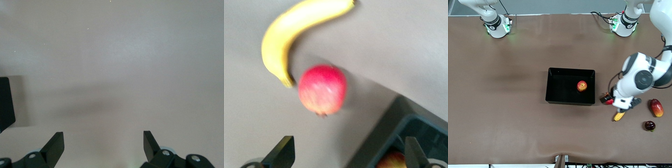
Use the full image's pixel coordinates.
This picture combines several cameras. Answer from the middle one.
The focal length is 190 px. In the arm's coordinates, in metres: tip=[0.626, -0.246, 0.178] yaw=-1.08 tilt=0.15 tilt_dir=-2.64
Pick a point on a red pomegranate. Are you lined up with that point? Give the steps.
Red pomegranate: pixel (322, 89)
Spot straight below the gripper: (355, 86)
Error right in the image ≈ -0.046 m
Error up in the image ≈ 0.016 m
Image right, in the arm's axes = (cos(yaw), sin(yaw)) = (cos(-1.08), sin(-1.08)) = (0.471, -0.882)
Image up, in the arm's axes = (-sin(yaw), cos(yaw)) = (0.882, 0.471)
Move = error right × image right + error up × image up = -0.046 × (0.471, -0.882) + 0.016 × (0.882, 0.471) = (-0.008, 0.048) m
New position = tip + move = (0.626, -0.246) + (-0.008, 0.048) = (0.618, -0.198) m
Length of the move = √((-0.008)² + 0.048²) = 0.049 m
Lined up (within 0.02 m)? 0.049 ≥ 0.02, so no
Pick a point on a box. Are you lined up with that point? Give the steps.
Box: pixel (414, 123)
Spot straight below the gripper: (355, 86)
Error right in the image ≈ 0.111 m
Error up in the image ≈ -0.077 m
Image right, in the arm's axes = (cos(yaw), sin(yaw)) = (cos(-1.08), sin(-1.08)) = (0.471, -0.882)
Image up, in the arm's axes = (-sin(yaw), cos(yaw)) = (0.882, 0.471)
Move = error right × image right + error up × image up = 0.111 × (0.471, -0.882) + (-0.077) × (0.882, 0.471) = (-0.016, -0.134) m
New position = tip + move = (0.626, -0.246) + (-0.016, -0.134) = (0.610, -0.380) m
Length of the move = √((-0.016)² + (-0.134)²) = 0.135 m
Lined up (within 0.02 m)? 0.135 ≥ 0.02, so no
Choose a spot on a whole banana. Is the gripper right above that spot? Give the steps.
Whole banana: pixel (297, 19)
Spot straight below the gripper: (355, 86)
Error right in the image ≈ -0.081 m
Error up in the image ≈ 0.116 m
Image right, in the arm's axes = (cos(yaw), sin(yaw)) = (cos(-1.08), sin(-1.08)) = (0.471, -0.882)
Image up, in the arm's axes = (-sin(yaw), cos(yaw)) = (0.882, 0.471)
Move = error right × image right + error up × image up = -0.081 × (0.471, -0.882) + 0.116 × (0.882, 0.471) = (0.064, 0.126) m
New position = tip + move = (0.626, -0.246) + (0.064, 0.126) = (0.690, -0.120) m
Length of the move = √(0.064² + 0.126²) = 0.141 m
Lined up (within 0.02 m)? 0.141 ≥ 0.02, so no
